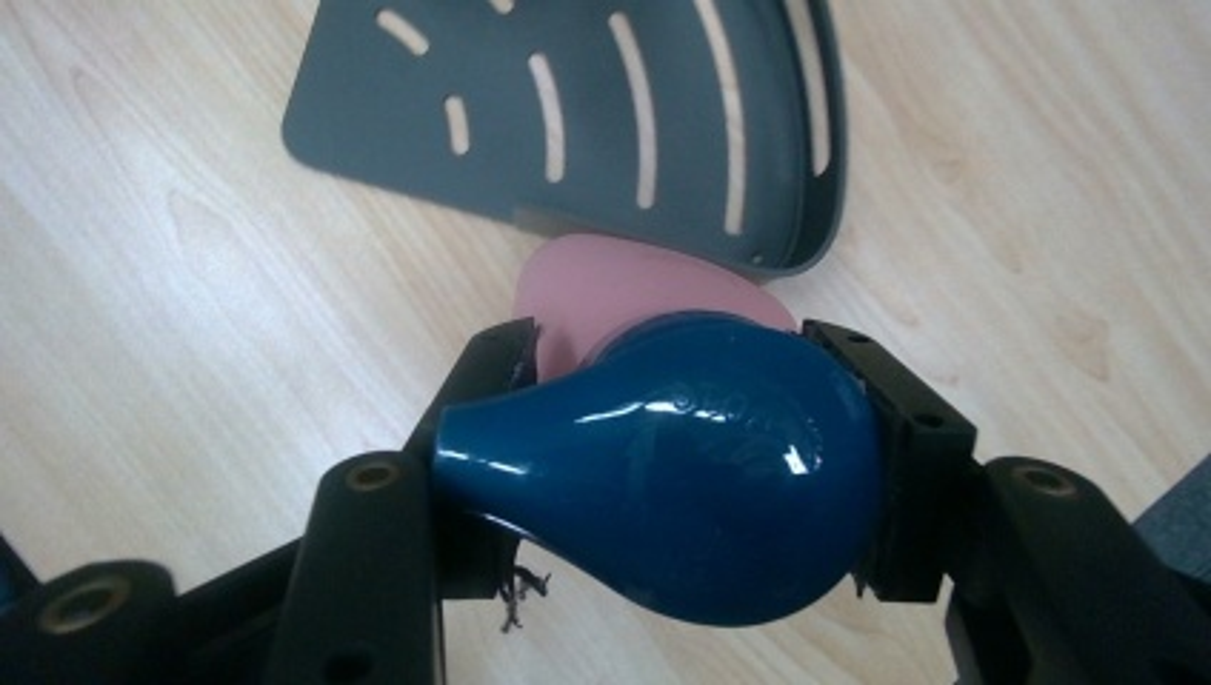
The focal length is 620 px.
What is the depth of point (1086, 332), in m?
0.294
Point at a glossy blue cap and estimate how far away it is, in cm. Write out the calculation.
Location: (672, 463)
Endpoints: (472, 403), (879, 516)
Apparent size = sqrt((879 - 472)^2 + (516 - 403)^2) = 422 px
Actual size: about 5.3 cm
Distance from the camera = focal length * actual size / apparent size = 620 * 5.3 / 422 = 7.8 cm
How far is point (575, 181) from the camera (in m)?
0.265
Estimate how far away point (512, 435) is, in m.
0.076
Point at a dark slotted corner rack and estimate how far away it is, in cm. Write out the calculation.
Location: (572, 129)
Endpoints: (284, 137), (843, 137)
Apparent size = 843 - 284 = 559 px
Actual size: about 22.4 cm
Distance from the camera = focal length * actual size / apparent size = 620 * 22.4 / 559 = 24.8 cm
